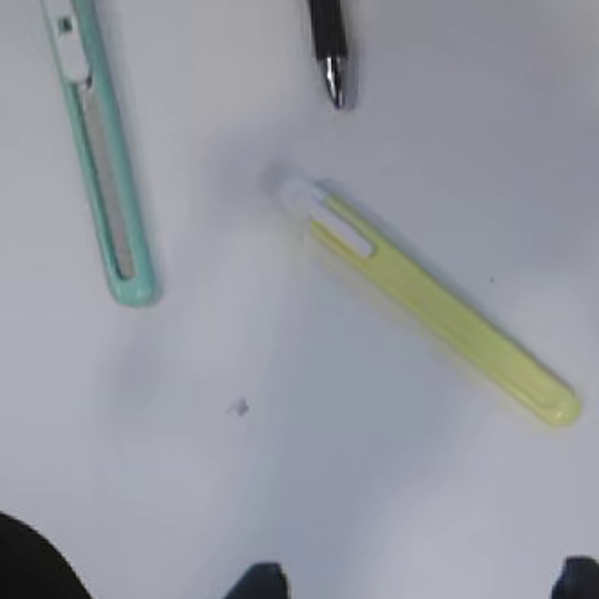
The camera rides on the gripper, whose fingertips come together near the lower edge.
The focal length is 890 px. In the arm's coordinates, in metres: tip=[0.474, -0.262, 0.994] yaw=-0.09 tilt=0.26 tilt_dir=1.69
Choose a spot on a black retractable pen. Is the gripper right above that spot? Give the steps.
Black retractable pen: pixel (330, 35)
Where the gripper would land: (435, 376)
Offset right in the picture ~ -0.036 m
Offset up in the picture ~ 0.117 m
Picture right, in the arm's axes = (cos(yaw), sin(yaw)) = (cos(-0.09), sin(-0.09)) = (0.996, -0.090)
Picture up, in the arm's axes = (-sin(yaw), cos(yaw)) = (0.090, 0.996)
Move = offset right * picture right + offset up * picture up = -0.036 * (0.996, -0.090) + 0.117 * (0.090, 0.996) = (-0.025, 0.120) m
Goal = tip + move = (0.474, -0.262) + (-0.025, 0.120) = (0.449, -0.142) m
Distance to move = sqrt((-0.025)**2 + 0.120**2) = 0.123 m
Lined up (within 0.02 m)? 0.123 >= 0.02, so no
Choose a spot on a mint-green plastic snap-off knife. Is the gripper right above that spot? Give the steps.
Mint-green plastic snap-off knife: pixel (84, 82)
Where the gripper would land: (435, 376)
Offset right in the picture ~ -0.120 m
Offset up in the picture ~ 0.102 m
Picture right, in the arm's axes = (cos(yaw), sin(yaw)) = (cos(-0.09), sin(-0.09)) = (0.996, -0.090)
Picture up, in the arm's axes = (-sin(yaw), cos(yaw)) = (0.090, 0.996)
Move = offset right * picture right + offset up * picture up = -0.120 * (0.996, -0.090) + 0.102 * (0.090, 0.996) = (-0.110, 0.112) m
Goal = tip + move = (0.474, -0.262) + (-0.110, 0.112) = (0.364, -0.150) m
Distance to move = sqrt((-0.110)**2 + 0.112**2) = 0.157 m
Lined up (within 0.02 m)? 0.157 >= 0.02, so no
